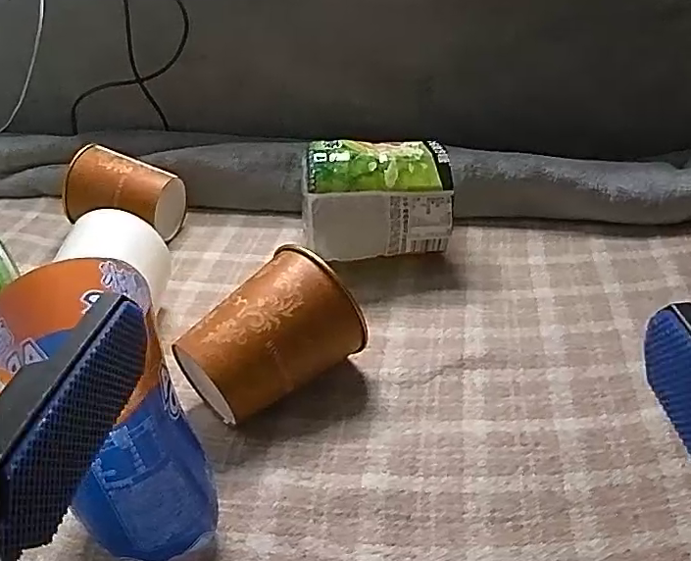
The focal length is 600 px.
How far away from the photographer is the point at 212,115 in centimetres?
50.1

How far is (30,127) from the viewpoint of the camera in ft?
1.781

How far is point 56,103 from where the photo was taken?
521 millimetres

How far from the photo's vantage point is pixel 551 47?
1.392 feet

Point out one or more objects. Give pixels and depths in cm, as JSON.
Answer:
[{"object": "rolled grey blanket", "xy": [584, 176], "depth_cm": 42.4}]

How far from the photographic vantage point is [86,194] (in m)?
0.433

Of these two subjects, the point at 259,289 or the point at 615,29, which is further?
the point at 615,29

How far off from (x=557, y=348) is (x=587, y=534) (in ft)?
0.427

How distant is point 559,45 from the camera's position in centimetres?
42.2

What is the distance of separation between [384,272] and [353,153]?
0.086 m

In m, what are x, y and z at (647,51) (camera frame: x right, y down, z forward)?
(0.241, -0.173, 0.411)

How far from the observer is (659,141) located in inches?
17.91

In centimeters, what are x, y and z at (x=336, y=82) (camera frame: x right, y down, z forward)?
(-0.8, -15.8, 46.9)

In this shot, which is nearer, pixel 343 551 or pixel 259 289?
pixel 343 551

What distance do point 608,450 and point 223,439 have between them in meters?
0.189

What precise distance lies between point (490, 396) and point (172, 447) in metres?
0.176

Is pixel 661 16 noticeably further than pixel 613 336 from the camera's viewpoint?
Yes

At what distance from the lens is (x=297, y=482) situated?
0.276m
